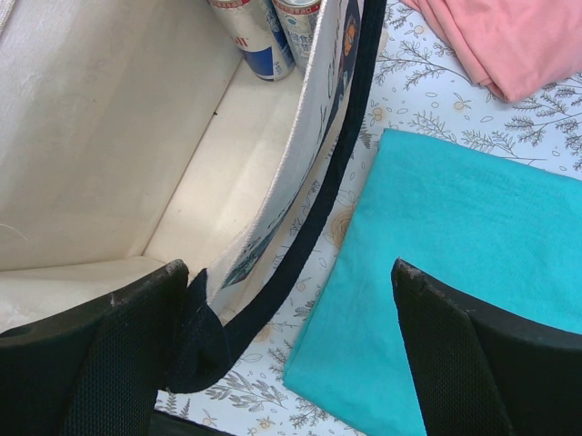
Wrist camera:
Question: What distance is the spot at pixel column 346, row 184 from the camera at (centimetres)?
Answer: About 36.5 cm

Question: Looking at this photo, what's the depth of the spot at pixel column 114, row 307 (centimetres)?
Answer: About 9.2 cm

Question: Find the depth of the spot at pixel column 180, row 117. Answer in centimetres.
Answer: About 34.2 cm

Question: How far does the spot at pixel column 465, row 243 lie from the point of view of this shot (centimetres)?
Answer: About 31.2 cm

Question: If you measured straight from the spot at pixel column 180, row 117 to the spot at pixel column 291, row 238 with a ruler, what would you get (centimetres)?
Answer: About 16.1 cm

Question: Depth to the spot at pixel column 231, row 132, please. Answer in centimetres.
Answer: About 39.1 cm

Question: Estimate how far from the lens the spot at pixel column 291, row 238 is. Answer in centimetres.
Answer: About 37.1 cm

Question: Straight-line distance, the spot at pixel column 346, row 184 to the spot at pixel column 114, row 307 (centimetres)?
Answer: About 29.8 cm

